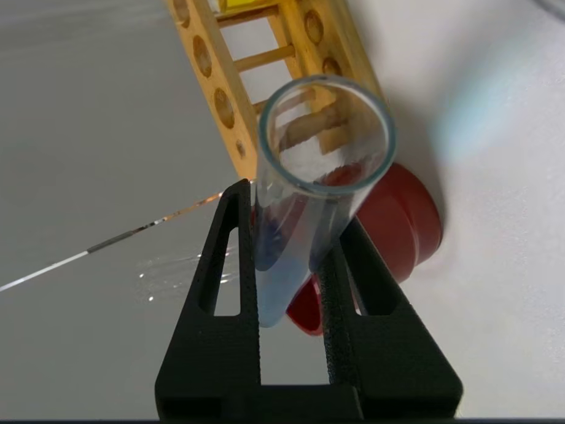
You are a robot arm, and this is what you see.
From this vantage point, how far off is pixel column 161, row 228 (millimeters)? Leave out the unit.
395

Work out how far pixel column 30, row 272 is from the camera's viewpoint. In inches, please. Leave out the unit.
13.6

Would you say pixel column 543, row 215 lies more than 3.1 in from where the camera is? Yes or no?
yes

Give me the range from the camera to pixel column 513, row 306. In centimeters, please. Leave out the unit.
21.9

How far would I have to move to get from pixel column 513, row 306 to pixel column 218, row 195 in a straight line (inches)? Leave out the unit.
11.2

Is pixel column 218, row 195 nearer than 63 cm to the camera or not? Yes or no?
yes

